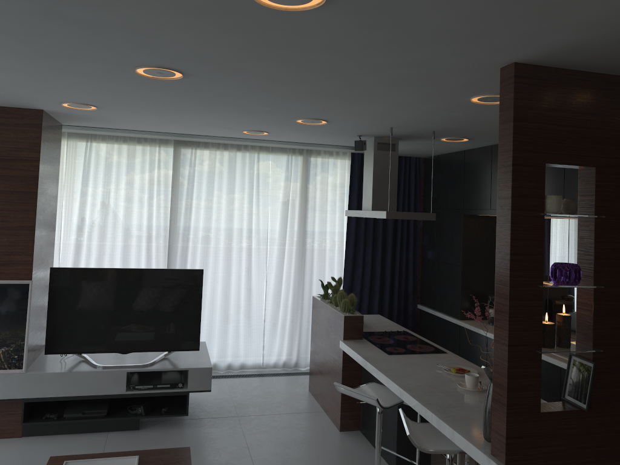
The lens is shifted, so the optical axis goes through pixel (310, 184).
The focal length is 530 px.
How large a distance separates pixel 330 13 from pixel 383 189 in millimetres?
3170

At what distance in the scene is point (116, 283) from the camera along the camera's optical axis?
448 centimetres

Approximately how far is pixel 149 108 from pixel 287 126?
119 centimetres

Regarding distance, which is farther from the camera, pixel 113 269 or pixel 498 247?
pixel 113 269

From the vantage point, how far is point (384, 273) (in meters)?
6.48

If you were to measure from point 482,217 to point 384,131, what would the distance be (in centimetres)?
179

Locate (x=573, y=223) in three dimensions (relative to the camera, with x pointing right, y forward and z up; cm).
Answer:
(234, 476, -35)

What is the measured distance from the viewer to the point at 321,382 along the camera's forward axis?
16.6ft

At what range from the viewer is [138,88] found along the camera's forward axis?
3311mm

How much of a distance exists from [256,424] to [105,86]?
9.97 ft

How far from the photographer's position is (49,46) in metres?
2.49

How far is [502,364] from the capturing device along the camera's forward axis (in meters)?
2.40

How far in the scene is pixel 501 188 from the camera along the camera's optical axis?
2476mm

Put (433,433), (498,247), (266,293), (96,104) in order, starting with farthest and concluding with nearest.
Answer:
(266,293) > (96,104) > (433,433) > (498,247)

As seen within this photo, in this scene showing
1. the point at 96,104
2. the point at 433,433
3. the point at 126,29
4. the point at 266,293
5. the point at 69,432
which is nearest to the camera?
the point at 126,29

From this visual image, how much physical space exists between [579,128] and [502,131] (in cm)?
36

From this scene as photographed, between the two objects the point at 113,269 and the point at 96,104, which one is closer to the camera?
the point at 96,104

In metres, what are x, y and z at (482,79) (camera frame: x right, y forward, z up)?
(0.89, 2.77, 0.54)

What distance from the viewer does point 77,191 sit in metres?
5.72

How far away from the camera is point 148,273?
455 cm

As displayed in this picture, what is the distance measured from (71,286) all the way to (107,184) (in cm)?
159

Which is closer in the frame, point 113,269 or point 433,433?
point 433,433

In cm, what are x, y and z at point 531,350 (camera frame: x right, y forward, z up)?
(99, 240, -74)
